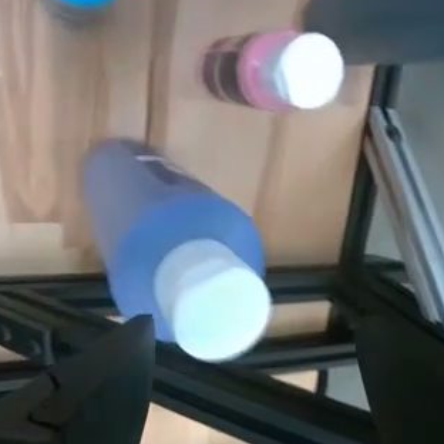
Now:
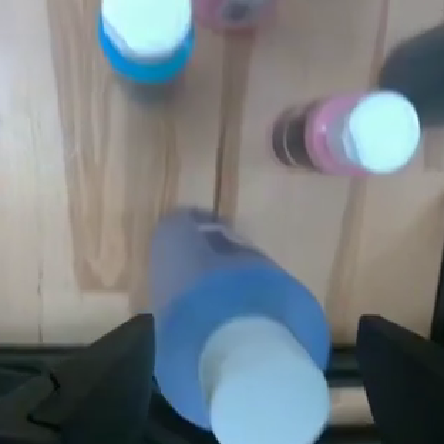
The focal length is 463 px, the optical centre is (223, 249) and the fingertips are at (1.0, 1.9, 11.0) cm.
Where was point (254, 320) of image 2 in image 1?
[200, 243]
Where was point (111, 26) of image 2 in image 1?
out of view
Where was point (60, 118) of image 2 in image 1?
out of view
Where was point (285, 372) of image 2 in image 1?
[232, 287]
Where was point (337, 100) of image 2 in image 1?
[270, 37]
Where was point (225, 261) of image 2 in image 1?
[169, 191]
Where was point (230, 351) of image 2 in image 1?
[182, 272]
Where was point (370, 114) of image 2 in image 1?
[300, 53]
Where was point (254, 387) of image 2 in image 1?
[207, 303]
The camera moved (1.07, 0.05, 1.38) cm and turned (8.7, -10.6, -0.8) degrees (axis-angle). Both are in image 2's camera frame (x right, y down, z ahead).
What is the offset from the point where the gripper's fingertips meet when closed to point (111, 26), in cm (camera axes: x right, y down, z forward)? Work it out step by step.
In image 1: out of view, so can't triangulate
Estimated depth ≈ 13.9 cm
Right of the camera = (x - centre x) × depth / focal length = (111 - 223) × 13.9 / 463 = -3.4 cm
Down from the camera = (y - centre y) × depth / focal length = (26 - 249) × 13.9 / 463 = -6.7 cm
From the fingertips = (right, down, depth) - fingertips = (-3.4, -6.7, 13.9) - (1.0, 1.9, 11.0) = (-4.4, -8.6, 2.9) cm
Between the fingers? no
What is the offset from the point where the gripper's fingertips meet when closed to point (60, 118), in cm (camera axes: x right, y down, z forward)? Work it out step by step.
In image 1: out of view, so can't triangulate
Estimated depth ≈ 23.1 cm
Right of the camera = (x - centre x) × depth / focal length = (60 - 223) × 23.1 / 463 = -8.1 cm
Down from the camera = (y - centre y) × depth / focal length = (118 - 249) × 23.1 / 463 = -6.5 cm
From the fingertips = (right, down, depth) - fingertips = (-8.1, -6.5, 23.1) - (1.0, 1.9, 11.0) = (-9.1, -8.4, 12.1) cm
Between the fingers? no
